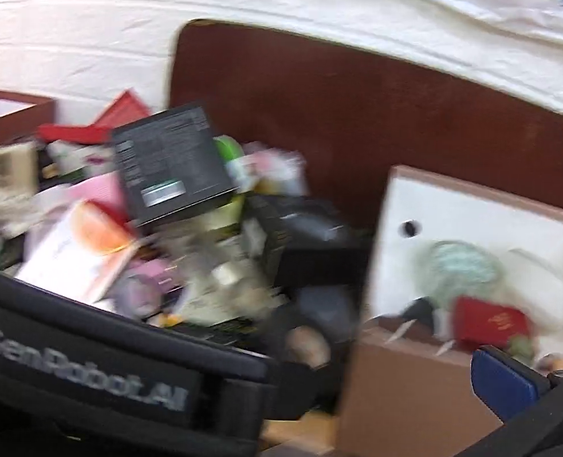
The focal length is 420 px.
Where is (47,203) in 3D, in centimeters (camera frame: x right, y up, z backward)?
(-21.2, 2.4, -34.4)

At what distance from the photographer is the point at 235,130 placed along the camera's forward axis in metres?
0.536

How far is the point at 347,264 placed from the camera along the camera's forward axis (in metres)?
0.398

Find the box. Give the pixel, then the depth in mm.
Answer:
[439, 390], 222 mm

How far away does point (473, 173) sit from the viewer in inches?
18.28

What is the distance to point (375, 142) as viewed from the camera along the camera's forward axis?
48.9 cm

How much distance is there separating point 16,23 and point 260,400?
78.8 cm

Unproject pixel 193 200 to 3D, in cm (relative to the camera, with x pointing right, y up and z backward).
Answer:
(-7.9, 2.5, -38.1)

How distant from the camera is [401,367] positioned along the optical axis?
22.2cm

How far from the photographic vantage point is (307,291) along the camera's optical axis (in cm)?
38.9

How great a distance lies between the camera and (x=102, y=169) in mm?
407

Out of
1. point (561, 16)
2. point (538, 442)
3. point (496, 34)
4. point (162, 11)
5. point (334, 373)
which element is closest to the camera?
point (538, 442)

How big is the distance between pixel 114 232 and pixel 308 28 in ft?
1.081

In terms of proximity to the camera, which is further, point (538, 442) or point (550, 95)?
point (550, 95)

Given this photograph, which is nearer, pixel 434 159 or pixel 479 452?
pixel 479 452

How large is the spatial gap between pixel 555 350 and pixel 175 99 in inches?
22.15

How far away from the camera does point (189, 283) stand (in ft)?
1.213

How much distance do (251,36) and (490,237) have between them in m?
0.380
